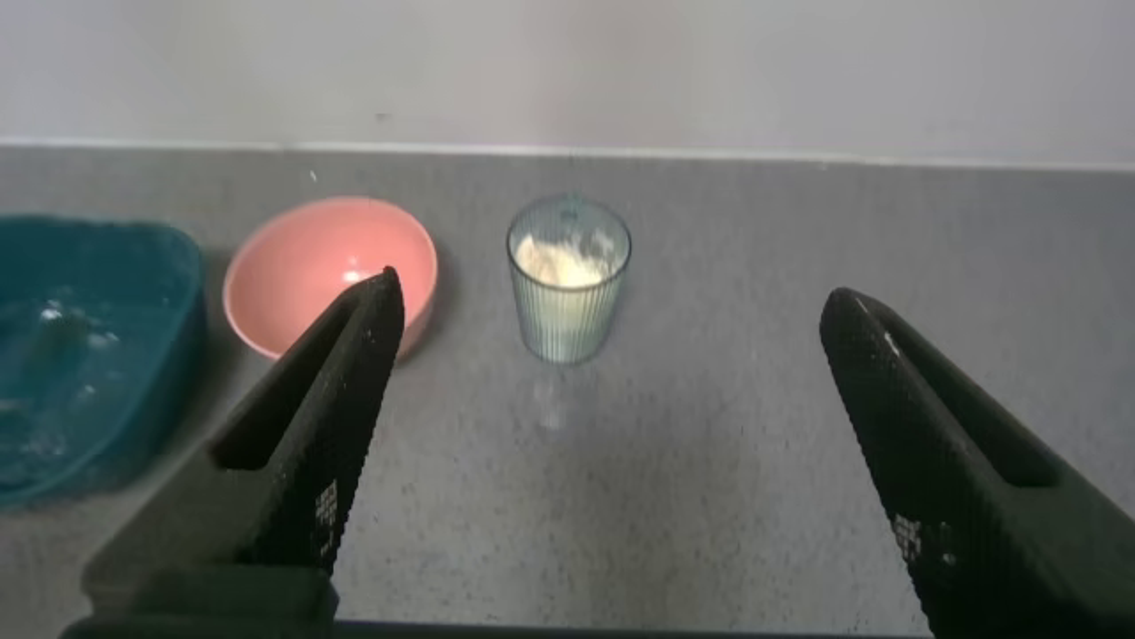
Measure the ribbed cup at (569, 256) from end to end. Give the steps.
Actual size: about 12.4 cm
Opposite edges: (569, 196), (569, 362)
Apparent size = 362 - 196 = 166 px
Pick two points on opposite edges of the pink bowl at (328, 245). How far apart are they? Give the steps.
Actual size: about 14.5 cm
Opposite edges: (226, 277), (435, 277)
Apparent size = 435 - 226 = 209 px
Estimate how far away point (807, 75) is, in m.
0.519
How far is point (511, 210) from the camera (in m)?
0.547
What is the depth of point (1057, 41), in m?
0.492
